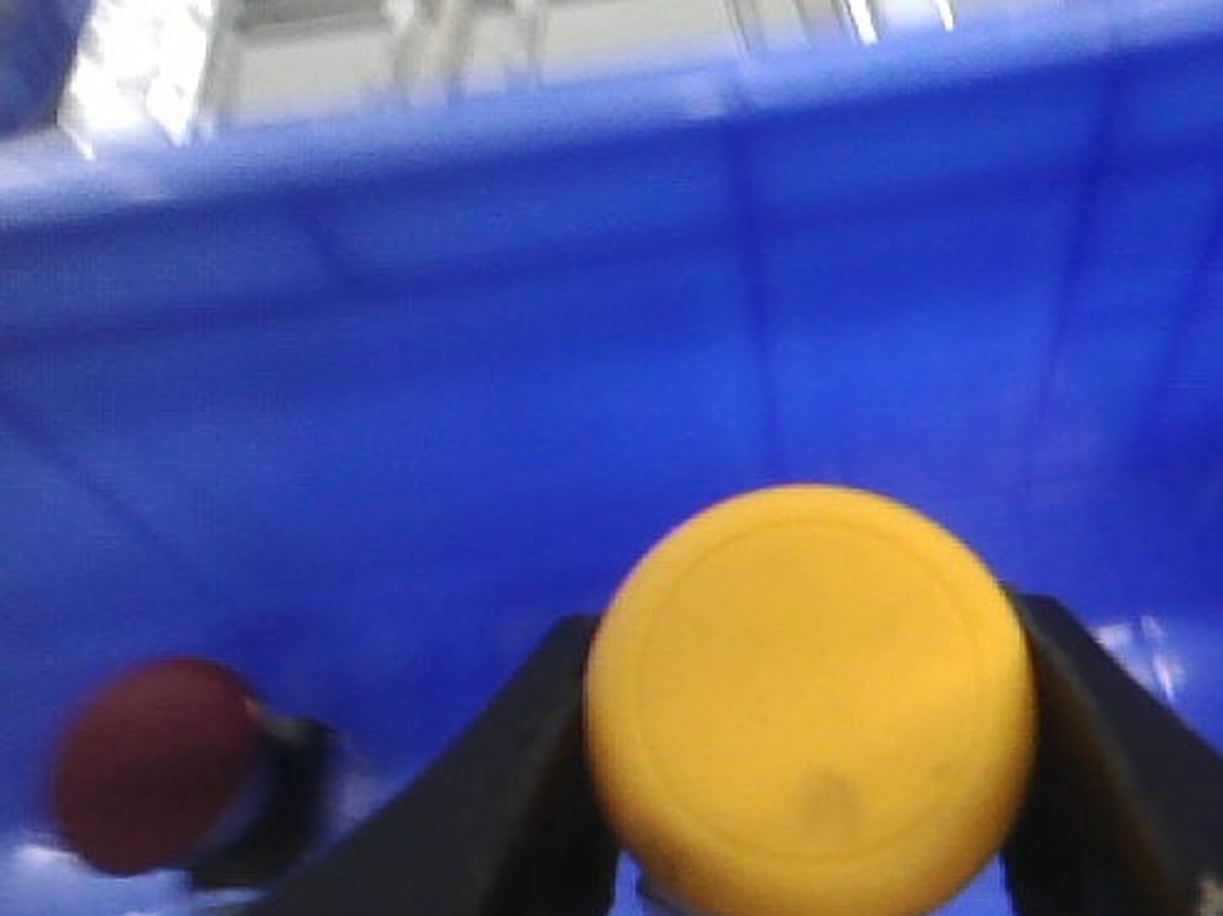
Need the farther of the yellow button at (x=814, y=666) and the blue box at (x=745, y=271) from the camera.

the blue box

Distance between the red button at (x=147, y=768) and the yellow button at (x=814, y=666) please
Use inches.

7.0 inches

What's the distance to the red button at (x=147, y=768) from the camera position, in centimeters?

22.6 centimeters

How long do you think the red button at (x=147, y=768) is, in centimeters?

5.5 centimeters

